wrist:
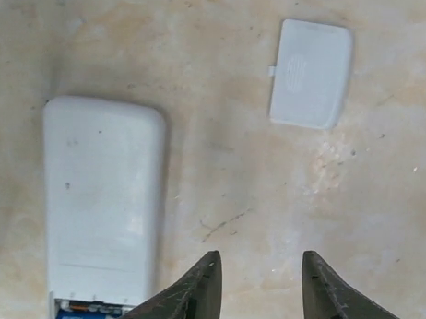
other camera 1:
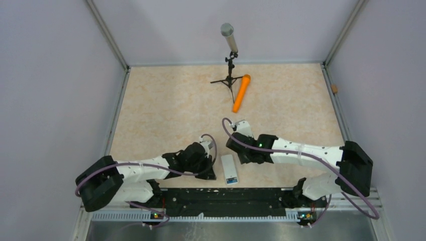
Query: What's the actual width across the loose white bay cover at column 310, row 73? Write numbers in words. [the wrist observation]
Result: Four centimetres.
